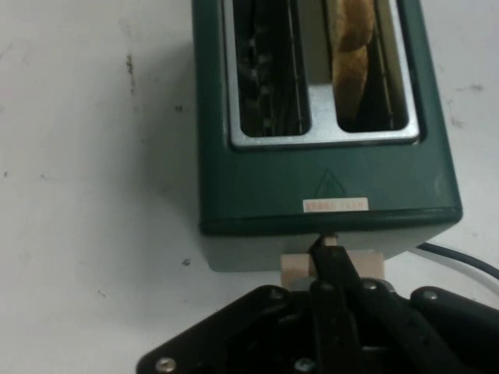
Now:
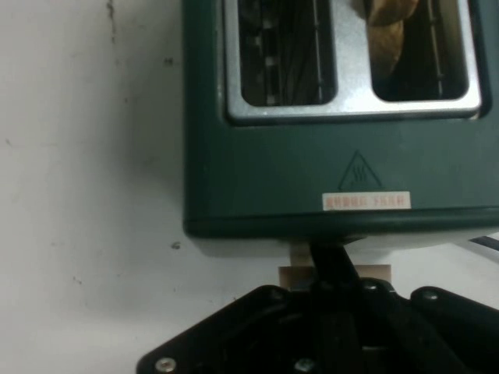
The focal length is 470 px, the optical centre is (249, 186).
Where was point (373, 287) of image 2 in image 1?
on the gripper
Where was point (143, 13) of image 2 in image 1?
[157, 69]
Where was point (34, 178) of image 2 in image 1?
[64, 207]
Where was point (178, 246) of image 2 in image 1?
[188, 263]
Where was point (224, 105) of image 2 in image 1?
[228, 137]
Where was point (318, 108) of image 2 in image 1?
[297, 138]
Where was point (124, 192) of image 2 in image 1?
[141, 218]
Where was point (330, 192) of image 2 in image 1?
[309, 199]
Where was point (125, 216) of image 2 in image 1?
[141, 239]
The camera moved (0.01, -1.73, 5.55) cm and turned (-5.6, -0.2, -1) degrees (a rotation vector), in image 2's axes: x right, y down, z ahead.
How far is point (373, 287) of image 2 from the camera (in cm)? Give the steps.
Match in image 1: it moves with the camera, so can't triangulate
Depth: about 13.5 cm
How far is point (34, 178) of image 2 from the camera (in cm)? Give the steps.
Match in image 1: (64, 207)
Lens distortion: small
Corrected for the turn = (64, 207) rotated by (5.6, 0.2, 1) degrees = (66, 158)
Parallax in x = 66 - 34 = 32 px
Pixels from centre = 66 - 249 = -183 px
Depth = (focal length * move right - pixels from centre * move ahead) / parallax = (470 * 0.01 - (-183) * 5.55) / 32 = (4.7 - (-1015.65)) / 32 = 1020.35 / 32 = 31.9 cm
